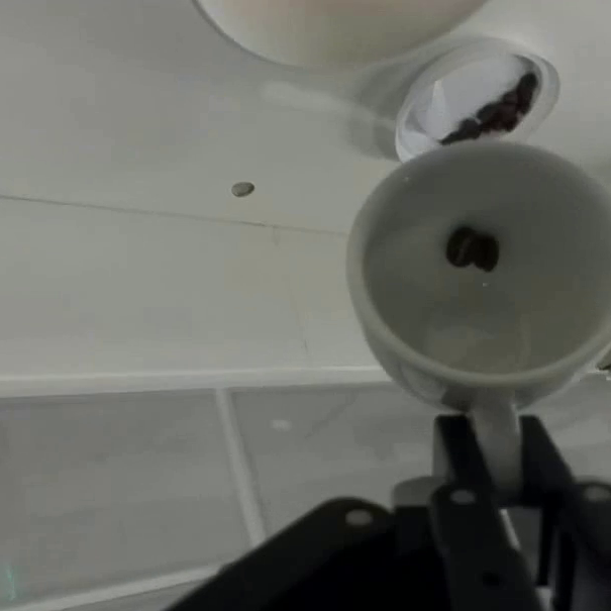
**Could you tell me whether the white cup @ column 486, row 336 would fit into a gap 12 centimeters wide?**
Yes.

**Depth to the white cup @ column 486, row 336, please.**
20.2 centimeters.

